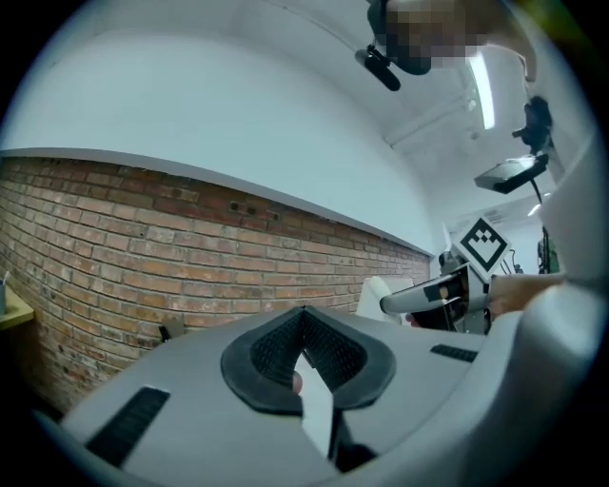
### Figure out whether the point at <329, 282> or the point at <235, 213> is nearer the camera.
the point at <235, 213>

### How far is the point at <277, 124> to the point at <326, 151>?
12.4 inches

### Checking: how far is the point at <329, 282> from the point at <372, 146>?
53.3 inches

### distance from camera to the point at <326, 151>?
29.4 inches

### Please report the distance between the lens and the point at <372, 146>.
46.9 inches

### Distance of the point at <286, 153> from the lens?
22.9 inches

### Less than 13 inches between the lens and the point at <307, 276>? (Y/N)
N

